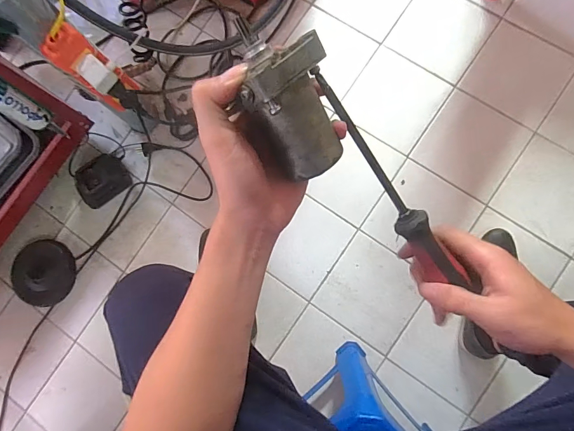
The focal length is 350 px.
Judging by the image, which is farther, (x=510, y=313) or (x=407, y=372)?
(x=407, y=372)

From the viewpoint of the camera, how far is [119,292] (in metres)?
0.363

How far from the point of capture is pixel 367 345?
78.6 centimetres

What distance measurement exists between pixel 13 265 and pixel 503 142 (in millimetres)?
1167

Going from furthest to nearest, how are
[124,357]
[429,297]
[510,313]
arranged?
[124,357]
[429,297]
[510,313]

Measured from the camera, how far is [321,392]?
2.575 feet

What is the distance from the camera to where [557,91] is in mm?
811

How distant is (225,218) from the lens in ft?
0.863

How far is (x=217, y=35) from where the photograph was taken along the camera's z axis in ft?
2.835

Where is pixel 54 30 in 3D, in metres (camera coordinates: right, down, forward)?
(-0.323, -0.257, 0.477)

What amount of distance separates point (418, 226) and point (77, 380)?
85.3 centimetres

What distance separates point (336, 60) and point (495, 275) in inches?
27.69

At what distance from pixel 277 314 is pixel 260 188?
604 millimetres

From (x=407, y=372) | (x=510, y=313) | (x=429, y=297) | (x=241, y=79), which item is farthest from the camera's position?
(x=407, y=372)

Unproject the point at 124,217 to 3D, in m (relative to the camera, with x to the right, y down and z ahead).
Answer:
(-0.395, 0.006, 0.838)

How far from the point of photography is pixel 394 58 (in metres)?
0.846

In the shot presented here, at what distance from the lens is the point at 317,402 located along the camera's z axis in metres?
0.792

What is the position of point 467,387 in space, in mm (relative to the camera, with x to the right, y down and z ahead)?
(371, 355, 755)

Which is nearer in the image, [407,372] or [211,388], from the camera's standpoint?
[211,388]

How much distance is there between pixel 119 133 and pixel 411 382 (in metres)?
0.881

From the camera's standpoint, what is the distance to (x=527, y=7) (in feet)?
2.712

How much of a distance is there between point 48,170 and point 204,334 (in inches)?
29.64

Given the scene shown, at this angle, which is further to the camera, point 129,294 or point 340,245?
point 340,245
